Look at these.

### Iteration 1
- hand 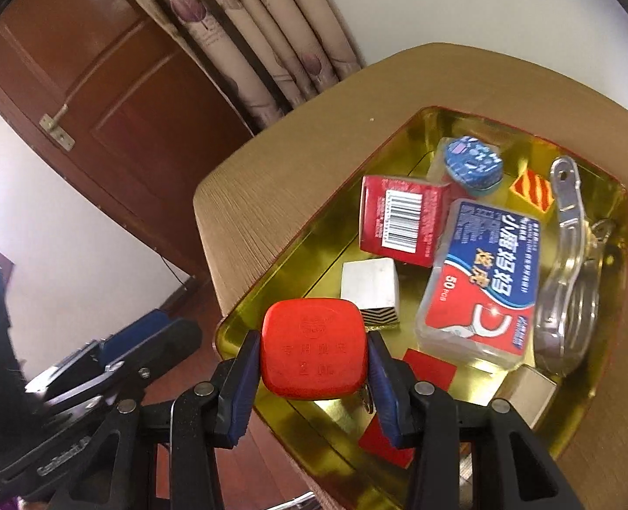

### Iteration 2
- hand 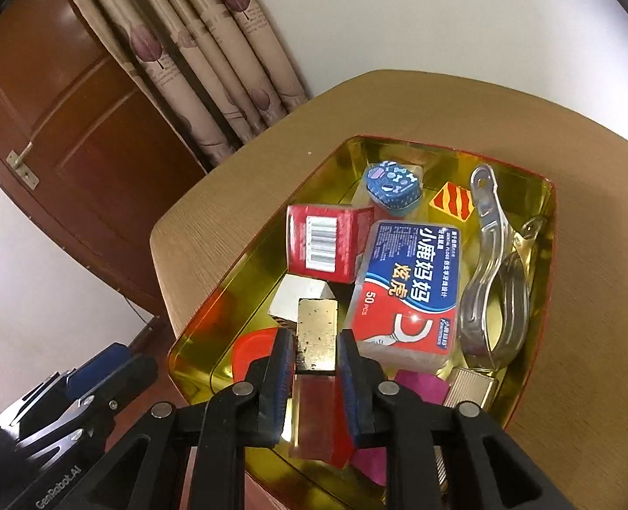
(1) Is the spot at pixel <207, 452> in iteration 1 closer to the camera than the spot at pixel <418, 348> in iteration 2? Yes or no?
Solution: yes
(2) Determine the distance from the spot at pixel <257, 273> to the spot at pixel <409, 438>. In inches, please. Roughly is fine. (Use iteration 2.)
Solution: 7 inches
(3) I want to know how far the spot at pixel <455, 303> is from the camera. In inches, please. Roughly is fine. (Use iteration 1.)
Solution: 4 inches
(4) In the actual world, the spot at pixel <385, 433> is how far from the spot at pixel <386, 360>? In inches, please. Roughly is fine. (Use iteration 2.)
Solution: 3 inches
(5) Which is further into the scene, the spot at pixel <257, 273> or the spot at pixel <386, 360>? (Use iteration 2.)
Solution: the spot at pixel <257, 273>
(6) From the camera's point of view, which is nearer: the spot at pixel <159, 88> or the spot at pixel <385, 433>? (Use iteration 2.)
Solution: the spot at pixel <385, 433>
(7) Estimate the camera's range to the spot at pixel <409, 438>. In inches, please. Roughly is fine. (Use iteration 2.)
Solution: 2 inches
